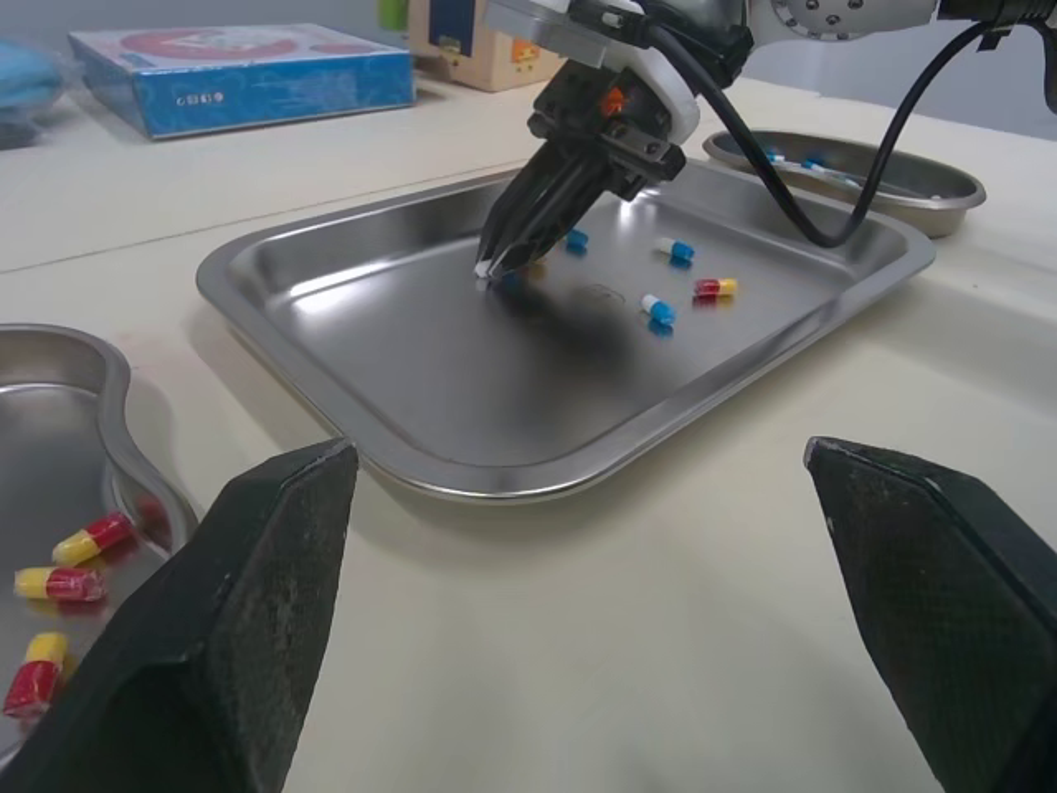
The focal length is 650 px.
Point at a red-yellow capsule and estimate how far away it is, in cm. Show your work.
Position in the image: (35, 684)
Endpoints: (20, 718), (58, 633)
Size in pixels = √((58 - 20)² + (718 - 633)²) = 93 px
Actual size ≈ 1.9 cm
Depth = focal length · actual size / size in pixels = 650 · 1.9 / 93 = 13.3 cm
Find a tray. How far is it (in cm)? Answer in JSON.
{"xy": [336, 318], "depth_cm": 26.6}
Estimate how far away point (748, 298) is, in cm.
30.2
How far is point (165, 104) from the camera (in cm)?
46.8
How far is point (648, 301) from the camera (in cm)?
28.6
